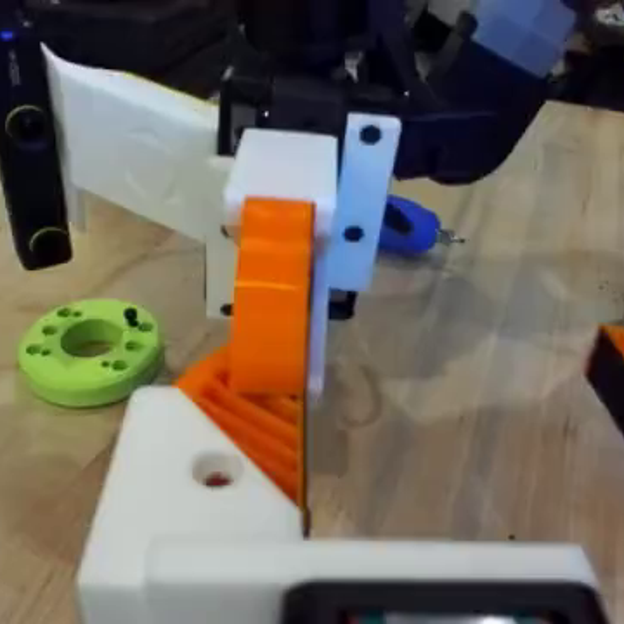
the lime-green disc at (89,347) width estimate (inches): 3.4
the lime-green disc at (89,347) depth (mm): 424
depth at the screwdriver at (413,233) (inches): 20.2
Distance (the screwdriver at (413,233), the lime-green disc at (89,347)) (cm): 26.5
